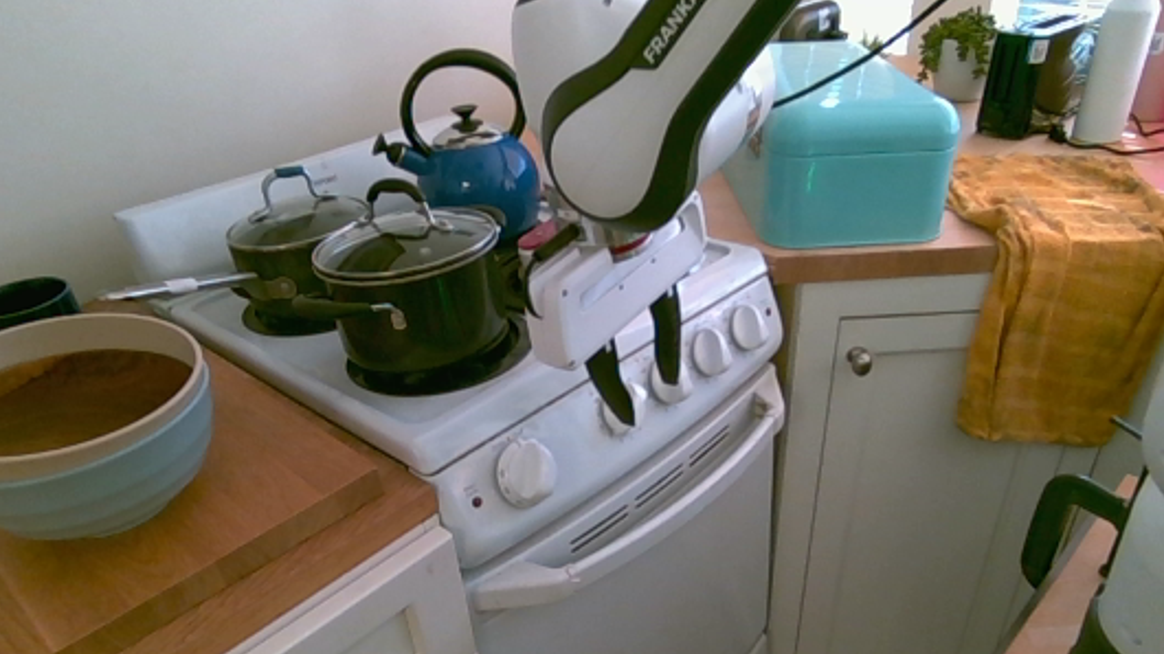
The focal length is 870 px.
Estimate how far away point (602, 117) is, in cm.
48.0
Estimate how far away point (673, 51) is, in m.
0.45
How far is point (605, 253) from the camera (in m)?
0.66
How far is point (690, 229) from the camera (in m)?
0.74
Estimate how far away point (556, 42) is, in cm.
56.5
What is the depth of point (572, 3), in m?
0.55
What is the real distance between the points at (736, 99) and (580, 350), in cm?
21.8
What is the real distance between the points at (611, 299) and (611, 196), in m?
0.18
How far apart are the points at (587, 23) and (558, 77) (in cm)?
3.8
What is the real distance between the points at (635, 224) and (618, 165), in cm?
4.2
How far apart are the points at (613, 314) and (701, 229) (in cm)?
12.6
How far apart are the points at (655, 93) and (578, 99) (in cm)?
4.8
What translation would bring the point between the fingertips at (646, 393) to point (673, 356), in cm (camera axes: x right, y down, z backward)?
2.4, -3.4, -0.2
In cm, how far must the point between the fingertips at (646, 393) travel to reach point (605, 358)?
9.1
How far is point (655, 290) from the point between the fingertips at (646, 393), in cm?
10.3
